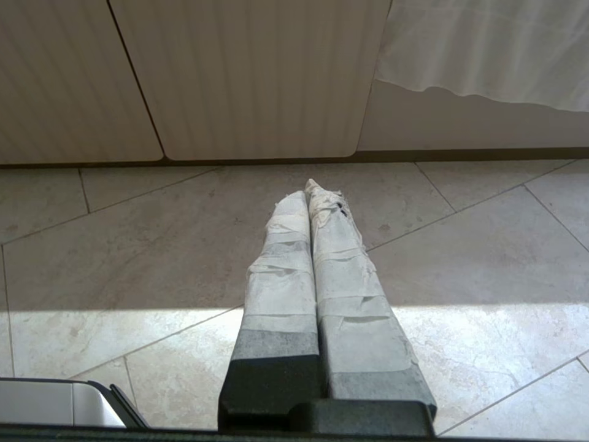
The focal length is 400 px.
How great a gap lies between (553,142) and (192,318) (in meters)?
0.871

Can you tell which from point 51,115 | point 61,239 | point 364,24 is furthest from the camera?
point 61,239

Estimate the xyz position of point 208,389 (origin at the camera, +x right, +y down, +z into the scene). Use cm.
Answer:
(-14.9, 29.2, 67.7)

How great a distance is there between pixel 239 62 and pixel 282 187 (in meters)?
0.317

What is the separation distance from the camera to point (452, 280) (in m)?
0.796

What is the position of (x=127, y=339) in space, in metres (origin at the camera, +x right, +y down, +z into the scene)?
(-0.310, 0.220, 0.721)

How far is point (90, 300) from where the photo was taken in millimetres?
758

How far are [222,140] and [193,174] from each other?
137 millimetres

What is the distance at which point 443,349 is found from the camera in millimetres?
725

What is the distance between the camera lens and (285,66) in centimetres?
68.2

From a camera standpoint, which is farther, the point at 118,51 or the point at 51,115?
the point at 51,115

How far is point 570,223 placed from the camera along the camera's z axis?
0.876 meters

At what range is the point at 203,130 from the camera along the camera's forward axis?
0.810 meters

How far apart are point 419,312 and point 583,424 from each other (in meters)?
0.304

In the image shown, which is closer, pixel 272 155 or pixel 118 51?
pixel 118 51

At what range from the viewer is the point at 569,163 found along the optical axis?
962 mm

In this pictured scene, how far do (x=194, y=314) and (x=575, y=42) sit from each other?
82.0cm

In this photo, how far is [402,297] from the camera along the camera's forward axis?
77.4 centimetres

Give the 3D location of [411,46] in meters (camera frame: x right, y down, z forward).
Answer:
(0.196, -0.291, 0.671)

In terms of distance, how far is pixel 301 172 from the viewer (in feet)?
3.069

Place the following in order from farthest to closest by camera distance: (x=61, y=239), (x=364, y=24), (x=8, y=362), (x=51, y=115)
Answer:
(x=61, y=239), (x=51, y=115), (x=8, y=362), (x=364, y=24)

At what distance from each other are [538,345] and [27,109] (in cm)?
106.1
